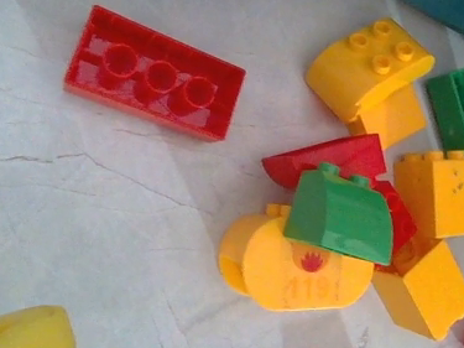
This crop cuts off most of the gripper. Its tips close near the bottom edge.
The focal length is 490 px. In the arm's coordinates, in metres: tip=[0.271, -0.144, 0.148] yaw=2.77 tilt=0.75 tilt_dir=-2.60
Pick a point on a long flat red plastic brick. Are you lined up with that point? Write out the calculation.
Long flat red plastic brick: pixel (155, 72)
Going straight down, the gripper lands at: (153, 262)
Offset right in the picture: about -0.006 m
Offset up in the picture: about 0.076 m
Picture right, in the arm's axes = (cos(yaw), sin(yaw)) = (cos(2.77), sin(2.77)) = (-0.932, 0.363)
Picture up, in the arm's axes = (-sin(yaw), cos(yaw)) = (-0.363, -0.932)
Move = offset right * picture right + offset up * picture up = -0.006 * (-0.932, 0.363) + 0.076 * (-0.363, -0.932) = (-0.022, -0.073) m
Goal = tip + move = (0.271, -0.144) + (-0.022, -0.073) = (0.249, -0.217) m
Length of the move = sqrt((-0.022)^2 + (-0.073)^2) = 0.076 m
Lined up (within 0.02 m)? 0.076 >= 0.02, so no
